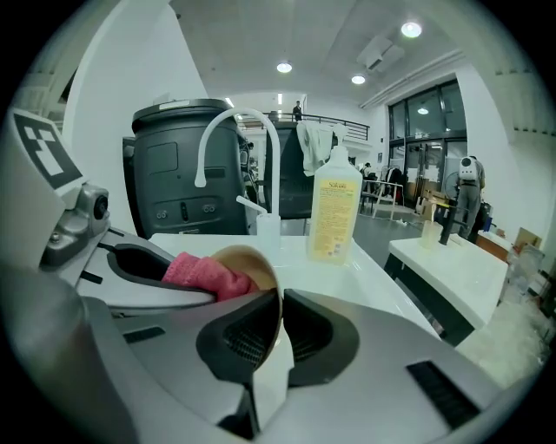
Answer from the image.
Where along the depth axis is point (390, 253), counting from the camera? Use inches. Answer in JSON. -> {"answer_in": 16.4}
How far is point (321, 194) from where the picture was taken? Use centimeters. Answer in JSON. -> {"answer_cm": 25.5}
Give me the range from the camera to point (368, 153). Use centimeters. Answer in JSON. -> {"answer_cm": 487.2}
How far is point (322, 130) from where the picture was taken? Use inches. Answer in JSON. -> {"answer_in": 23.8}
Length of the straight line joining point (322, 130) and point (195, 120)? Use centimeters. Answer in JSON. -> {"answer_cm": 63.0}
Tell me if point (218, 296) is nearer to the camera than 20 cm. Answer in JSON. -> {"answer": true}
